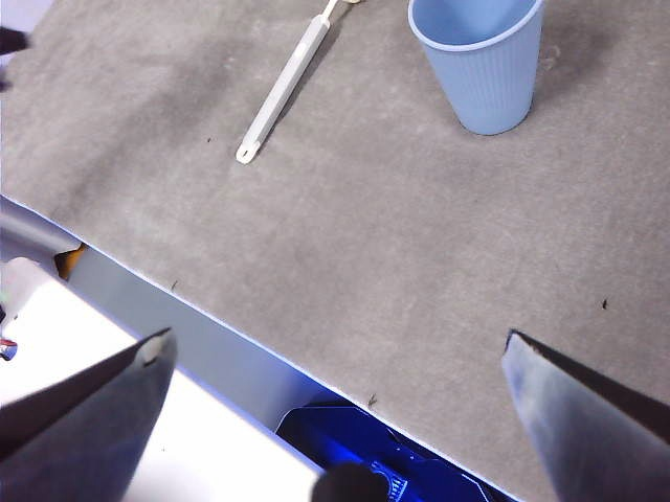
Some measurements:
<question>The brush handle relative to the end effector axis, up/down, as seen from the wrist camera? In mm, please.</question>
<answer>A correction of 16 mm up.</answer>
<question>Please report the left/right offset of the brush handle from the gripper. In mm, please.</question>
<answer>That's 80 mm to the left.</answer>
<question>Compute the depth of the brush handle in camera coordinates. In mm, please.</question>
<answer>That's 452 mm.</answer>
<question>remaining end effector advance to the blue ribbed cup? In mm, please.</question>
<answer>Approximately 178 mm.</answer>
